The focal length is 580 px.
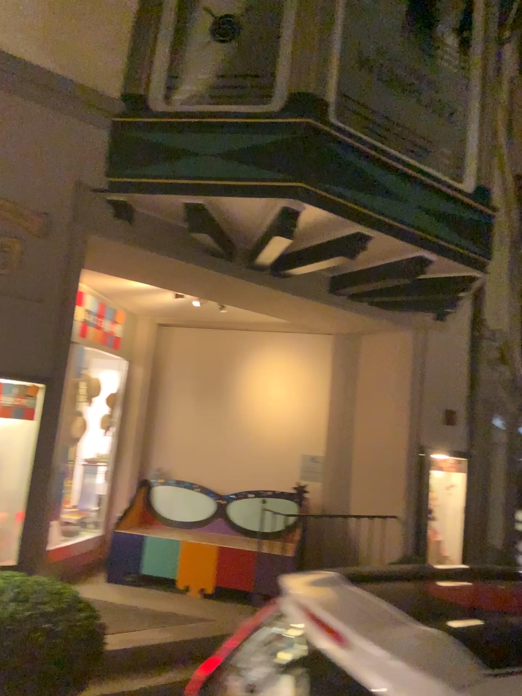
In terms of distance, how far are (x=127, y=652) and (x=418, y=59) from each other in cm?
440

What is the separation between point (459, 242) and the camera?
395 cm

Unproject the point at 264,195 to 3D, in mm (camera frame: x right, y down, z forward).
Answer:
(21, -802, 3203)

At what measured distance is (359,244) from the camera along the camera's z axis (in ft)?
12.0

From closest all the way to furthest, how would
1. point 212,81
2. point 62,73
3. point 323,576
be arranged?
1. point 323,576
2. point 62,73
3. point 212,81

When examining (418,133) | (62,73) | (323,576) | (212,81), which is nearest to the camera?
(323,576)

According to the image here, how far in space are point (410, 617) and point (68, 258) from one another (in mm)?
2713

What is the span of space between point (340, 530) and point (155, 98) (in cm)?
347

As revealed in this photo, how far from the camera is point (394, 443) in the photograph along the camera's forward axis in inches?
194

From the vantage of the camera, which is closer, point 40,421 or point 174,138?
point 40,421

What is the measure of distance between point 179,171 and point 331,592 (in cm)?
252

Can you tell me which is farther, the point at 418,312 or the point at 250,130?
the point at 418,312

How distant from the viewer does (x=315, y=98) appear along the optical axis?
3.29m

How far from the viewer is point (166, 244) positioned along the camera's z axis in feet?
12.0

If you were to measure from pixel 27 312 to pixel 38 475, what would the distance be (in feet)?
2.82

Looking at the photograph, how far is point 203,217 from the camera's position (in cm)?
364

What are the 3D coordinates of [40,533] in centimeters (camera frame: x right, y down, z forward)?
(-114, 100, 301)

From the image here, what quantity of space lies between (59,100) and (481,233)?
9.39ft

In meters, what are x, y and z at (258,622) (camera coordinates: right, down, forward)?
(0.00, 0.78, 1.61)

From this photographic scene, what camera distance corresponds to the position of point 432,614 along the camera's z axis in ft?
4.28

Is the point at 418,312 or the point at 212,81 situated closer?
the point at 212,81

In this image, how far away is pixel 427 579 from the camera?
5.23 feet

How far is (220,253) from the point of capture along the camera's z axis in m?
3.87
